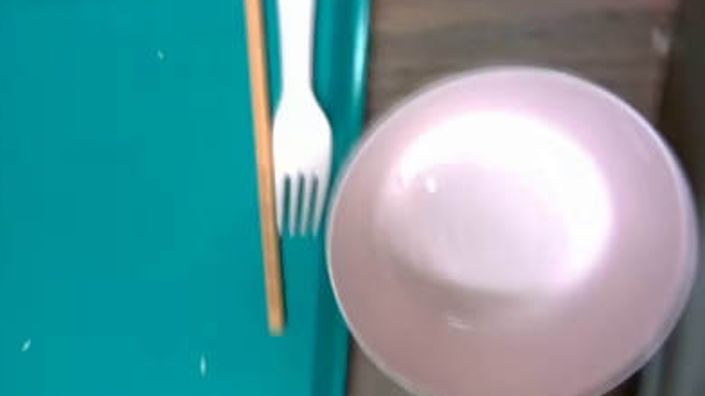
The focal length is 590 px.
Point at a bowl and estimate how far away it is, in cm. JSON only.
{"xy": [513, 240], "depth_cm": 22.5}
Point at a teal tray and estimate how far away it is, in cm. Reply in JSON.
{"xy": [2, 83], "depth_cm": 27.0}
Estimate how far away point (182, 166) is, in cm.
25.8
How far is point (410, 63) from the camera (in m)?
0.233
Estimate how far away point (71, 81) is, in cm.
26.2
